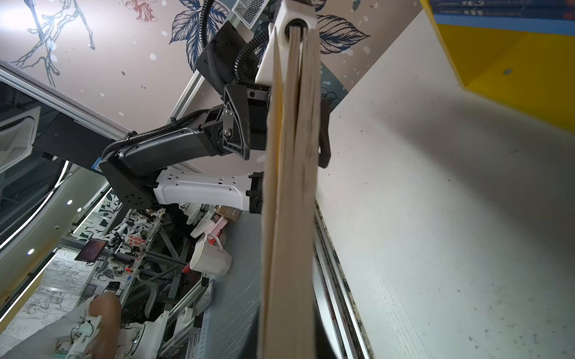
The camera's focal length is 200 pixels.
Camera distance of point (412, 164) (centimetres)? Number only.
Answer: 35.2
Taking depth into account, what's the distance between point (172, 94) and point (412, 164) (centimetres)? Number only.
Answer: 66.7
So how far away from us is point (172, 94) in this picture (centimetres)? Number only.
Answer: 62.2
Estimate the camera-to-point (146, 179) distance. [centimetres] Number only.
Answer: 39.1
